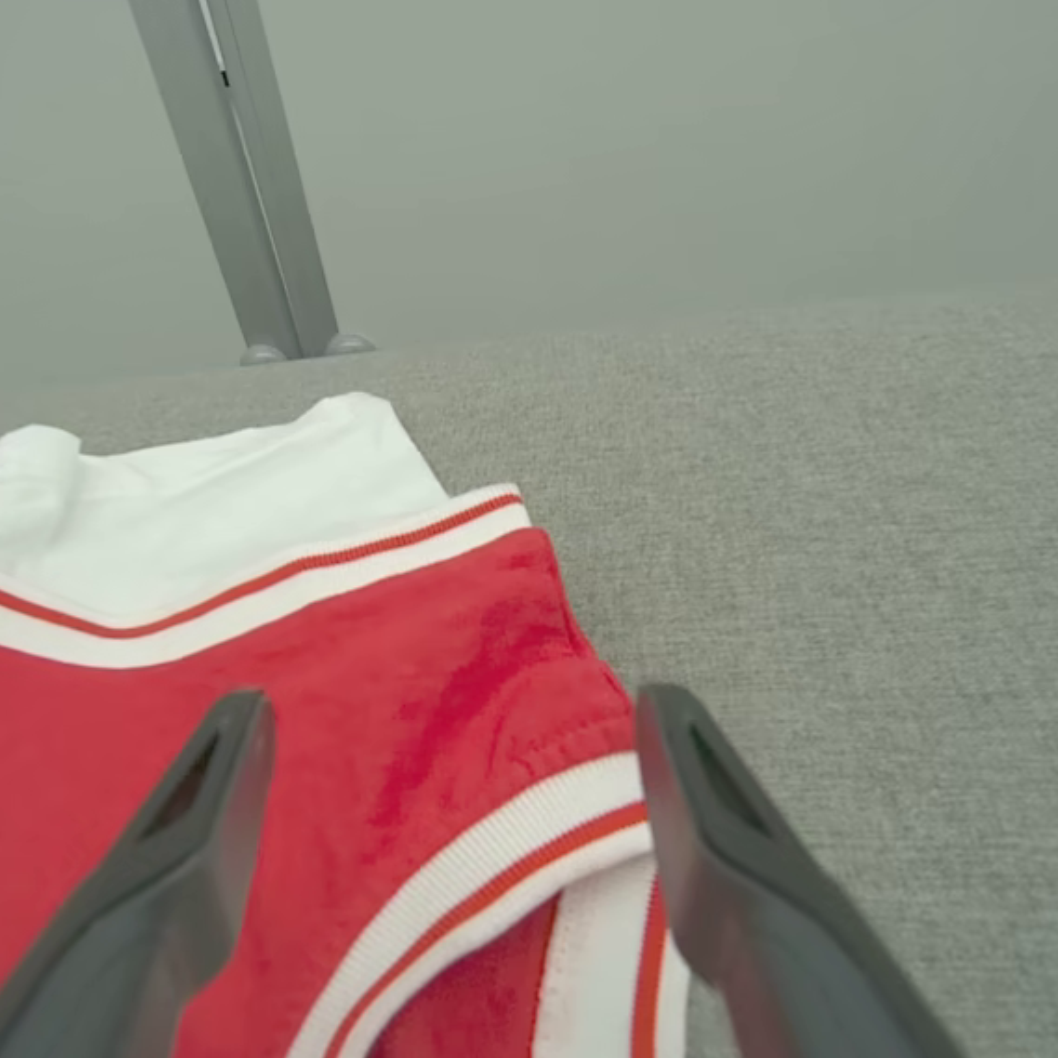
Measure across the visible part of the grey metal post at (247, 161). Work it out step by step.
True size ≈ 7.1 cm
Endpoints: (190, 180), (293, 147)
Size in the image = √((293 - 190)² + (180 - 147)²) = 108 px
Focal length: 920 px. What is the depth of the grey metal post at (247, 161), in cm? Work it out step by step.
Depth = focal length × true size / size in the image = 920 × 7.1 / 108 = 60.5 cm
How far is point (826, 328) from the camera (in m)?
0.29
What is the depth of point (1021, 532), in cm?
19.9
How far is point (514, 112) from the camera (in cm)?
53.6
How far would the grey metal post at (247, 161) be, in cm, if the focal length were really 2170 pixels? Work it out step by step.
Depth = focal length × true size / size in the image = 2170 × 7.1 / 108 = 142.7 cm
